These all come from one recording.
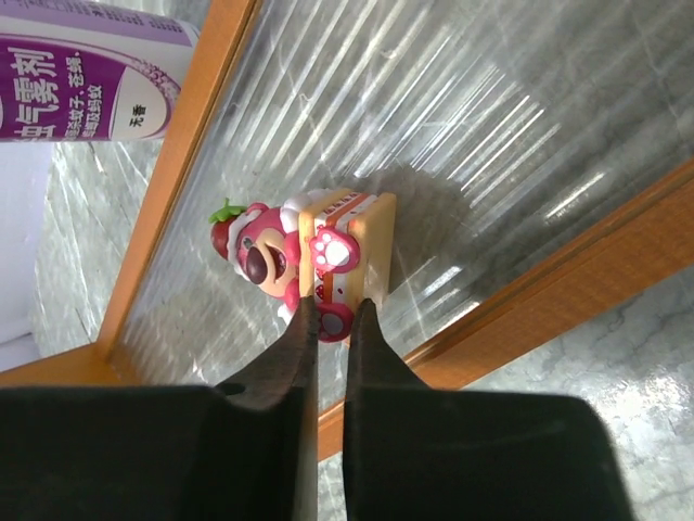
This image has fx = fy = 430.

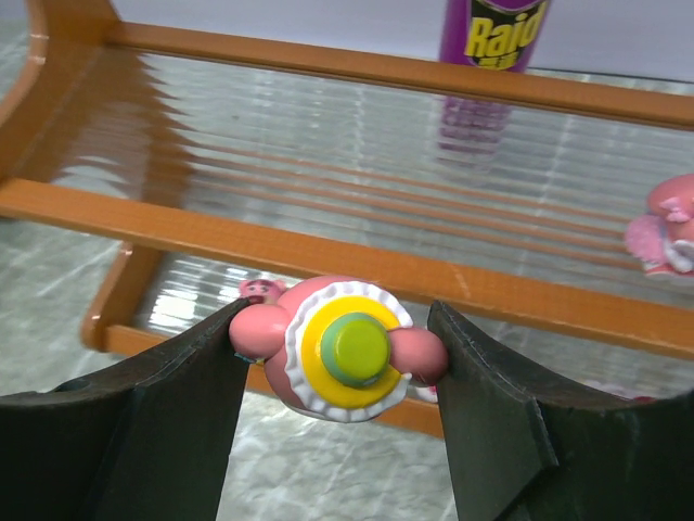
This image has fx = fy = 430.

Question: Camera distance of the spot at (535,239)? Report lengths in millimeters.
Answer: The spot at (535,239) sits about 196 mm away.

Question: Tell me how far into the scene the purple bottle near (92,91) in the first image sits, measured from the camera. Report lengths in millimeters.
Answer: Looks like 190 mm.

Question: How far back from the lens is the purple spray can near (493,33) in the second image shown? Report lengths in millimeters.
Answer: That's 260 mm.

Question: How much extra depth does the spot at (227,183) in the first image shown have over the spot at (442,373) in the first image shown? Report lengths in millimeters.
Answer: Approximately 92 mm.

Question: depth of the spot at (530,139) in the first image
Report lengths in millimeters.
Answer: About 133 mm.

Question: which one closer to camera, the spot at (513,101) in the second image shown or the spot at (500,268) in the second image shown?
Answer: The spot at (500,268) in the second image shown is nearer.

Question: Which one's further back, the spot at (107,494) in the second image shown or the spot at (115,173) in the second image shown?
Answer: The spot at (115,173) in the second image shown is the more distant one.

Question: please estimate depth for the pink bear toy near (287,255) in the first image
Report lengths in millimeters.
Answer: It's about 145 mm away.

